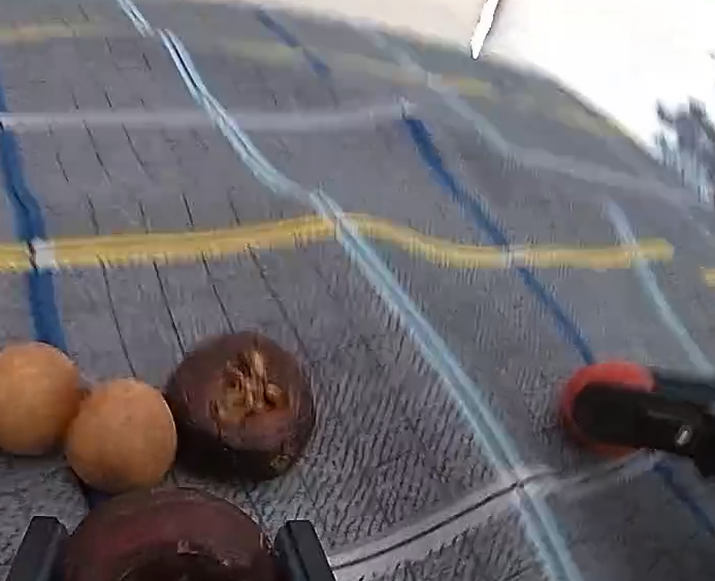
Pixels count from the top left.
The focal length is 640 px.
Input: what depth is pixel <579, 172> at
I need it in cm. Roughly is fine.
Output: 43
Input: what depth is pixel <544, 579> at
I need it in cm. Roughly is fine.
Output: 15
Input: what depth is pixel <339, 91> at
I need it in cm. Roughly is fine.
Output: 37
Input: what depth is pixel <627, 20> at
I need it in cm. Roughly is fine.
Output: 89
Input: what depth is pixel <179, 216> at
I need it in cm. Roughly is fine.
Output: 21
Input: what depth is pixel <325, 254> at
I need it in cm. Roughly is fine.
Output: 23
